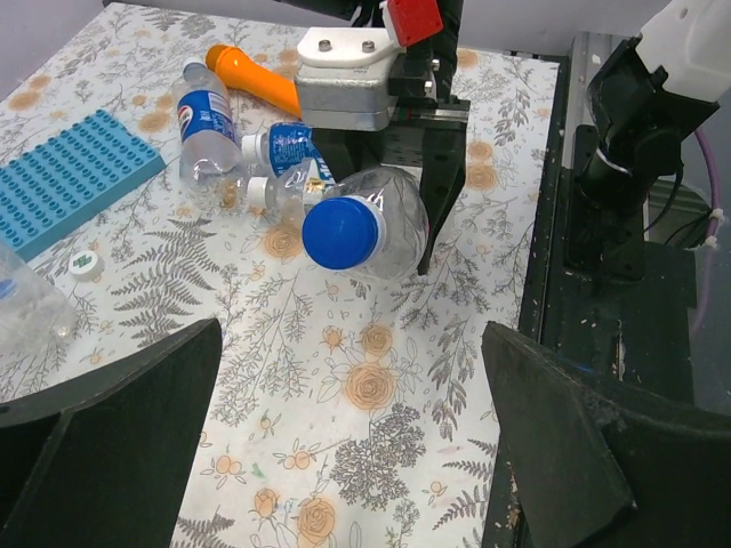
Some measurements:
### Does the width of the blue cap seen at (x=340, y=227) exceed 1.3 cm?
Yes

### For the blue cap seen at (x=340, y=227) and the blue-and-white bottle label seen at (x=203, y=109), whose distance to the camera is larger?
The blue-and-white bottle label

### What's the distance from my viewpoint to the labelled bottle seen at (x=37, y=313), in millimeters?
Approx. 406 mm

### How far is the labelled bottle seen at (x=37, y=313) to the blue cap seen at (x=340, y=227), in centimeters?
Approx. 36.7 cm

